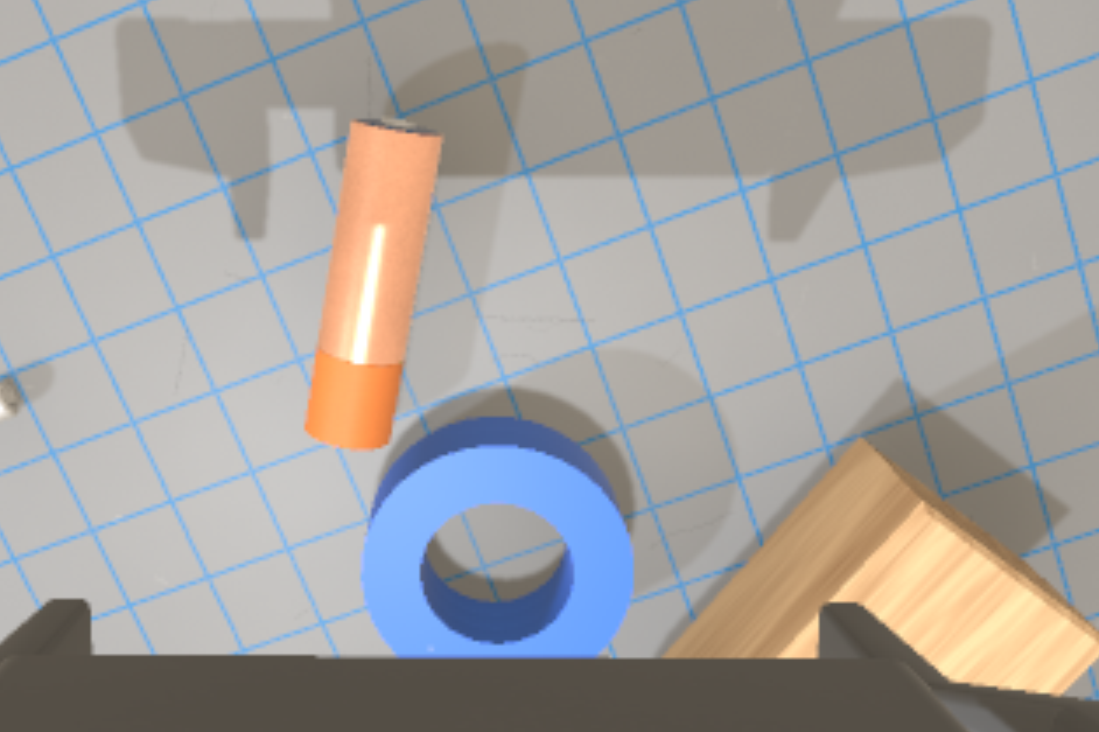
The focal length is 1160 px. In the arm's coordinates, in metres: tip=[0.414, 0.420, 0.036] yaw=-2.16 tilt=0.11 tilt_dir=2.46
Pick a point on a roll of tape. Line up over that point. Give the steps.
Roll of tape: pixel (498, 474)
Going straight down, the gripper lands at: (457, 398)
Error right in the picture ≈ 0.009 m
Error up in the picture ≈ -0.010 m
Picture right, in the arm's axes = (cos(yaw), sin(yaw)) = (cos(-2.16), sin(-2.16)) = (-0.556, -0.831)
Picture up, in the arm's axes = (-sin(yaw), cos(yaw)) = (0.831, -0.556)
Move = error right · picture right + error up · picture up = 0.009 · (-0.556, -0.831) + (-0.010) · (0.831, -0.556) = (-0.013, -0.002) m
New position = tip + move = (0.414, 0.420) + (-0.013, -0.002) = (0.401, 0.418) m
Length of the move = √((-0.013)² + (-0.002)²) = 0.013 m
Lined up before moving (within 0.02 m)? 0.013 < 0.02, so yes
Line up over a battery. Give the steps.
Battery: pixel (372, 281)
Going straight down, the gripper lands at: (457, 398)
Error right in the picture ≈ -0.016 m
Error up in the picture ≈ 0.030 m
Picture right, in the arm's axes = (cos(yaw), sin(yaw)) = (cos(-2.16), sin(-2.16)) = (-0.556, -0.831)
Picture up, in the arm's axes = (-sin(yaw), cos(yaw)) = (0.831, -0.556)
Move = error right · picture right + error up · picture up = -0.016 · (-0.556, -0.831) + 0.030 · (0.831, -0.556) = (0.034, -0.003) m
New position = tip + move = (0.414, 0.420) + (0.034, -0.003) = (0.448, 0.417) m
Length of the move = √(0.034² + (-0.003)²) = 0.034 m
Lined up before moving (within 0.02 m)? 0.034 ≥ 0.02, so no
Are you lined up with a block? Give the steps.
Block: pixel (897, 579)
Going straight down, the gripper lands at: (457, 398)
Error right in the picture ≈ 0.084 m
Error up in the picture ≈ -0.022 m
Picture right, in the arm's axes = (cos(yaw), sin(yaw)) = (cos(-2.16), sin(-2.16)) = (-0.556, -0.831)
Picture up, in the arm's axes = (-sin(yaw), cos(yaw)) = (0.831, -0.556)
Move = error right · picture right + error up · picture up = 0.084 · (-0.556, -0.831) + (-0.022) · (0.831, -0.556) = (-0.065, -0.058) m
New position = tip + move = (0.414, 0.420) + (-0.065, -0.058) = (0.349, 0.362) m
Length of the move = √((-0.065)² + (-0.058)²) = 0.087 m
Lined up (within 0.02 m)? 0.087 ≥ 0.02, so no
